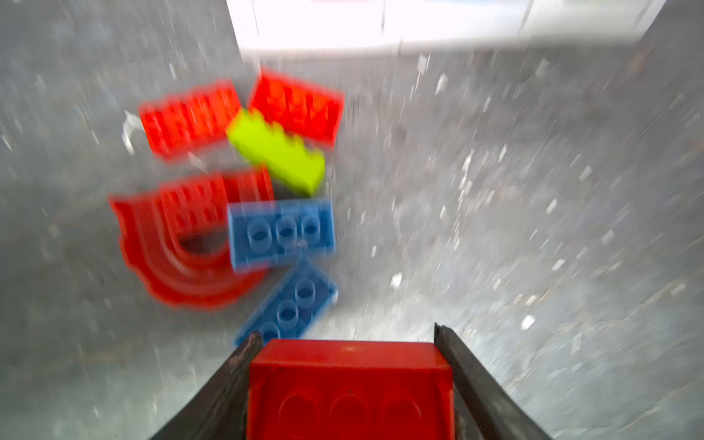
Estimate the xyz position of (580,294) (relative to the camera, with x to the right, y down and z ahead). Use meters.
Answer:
(0.193, 0.068, 0.208)

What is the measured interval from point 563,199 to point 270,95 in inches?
10.27

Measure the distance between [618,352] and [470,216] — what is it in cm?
16.1

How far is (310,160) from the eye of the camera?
0.16m

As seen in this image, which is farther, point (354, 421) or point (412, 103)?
point (412, 103)

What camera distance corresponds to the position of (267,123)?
0.565 ft

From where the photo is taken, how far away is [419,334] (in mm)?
185

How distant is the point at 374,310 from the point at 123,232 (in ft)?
0.57

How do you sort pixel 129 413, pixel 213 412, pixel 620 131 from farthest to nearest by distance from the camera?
pixel 620 131, pixel 129 413, pixel 213 412

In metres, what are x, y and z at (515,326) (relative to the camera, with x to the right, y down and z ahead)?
(0.130, 0.087, 0.196)

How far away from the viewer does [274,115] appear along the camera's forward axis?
0.17 m

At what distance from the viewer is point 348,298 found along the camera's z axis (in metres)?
0.18

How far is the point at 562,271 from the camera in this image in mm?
209

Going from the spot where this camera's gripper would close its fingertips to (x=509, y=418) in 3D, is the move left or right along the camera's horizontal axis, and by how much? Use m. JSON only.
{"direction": "right", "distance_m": 0.036}

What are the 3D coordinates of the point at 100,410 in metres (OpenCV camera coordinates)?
(-0.155, 0.116, 0.152)

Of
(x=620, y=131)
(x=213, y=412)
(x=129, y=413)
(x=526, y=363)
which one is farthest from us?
(x=620, y=131)

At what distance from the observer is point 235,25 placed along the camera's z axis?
0.16 meters

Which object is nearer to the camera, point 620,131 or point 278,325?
point 278,325

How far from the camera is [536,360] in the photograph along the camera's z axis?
0.19m

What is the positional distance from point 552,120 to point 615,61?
110 millimetres

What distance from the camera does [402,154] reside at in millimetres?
207

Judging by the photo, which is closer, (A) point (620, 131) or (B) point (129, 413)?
(B) point (129, 413)

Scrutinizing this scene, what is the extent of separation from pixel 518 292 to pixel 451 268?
0.06m

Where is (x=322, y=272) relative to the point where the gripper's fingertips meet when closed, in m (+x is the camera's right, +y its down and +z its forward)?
(-0.021, -0.007, 0.089)

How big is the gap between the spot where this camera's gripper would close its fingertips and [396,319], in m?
0.10

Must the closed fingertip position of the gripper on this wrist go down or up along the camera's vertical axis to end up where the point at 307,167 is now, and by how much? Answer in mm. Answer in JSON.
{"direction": "up", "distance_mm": 77}

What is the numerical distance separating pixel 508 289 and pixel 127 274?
0.28 m
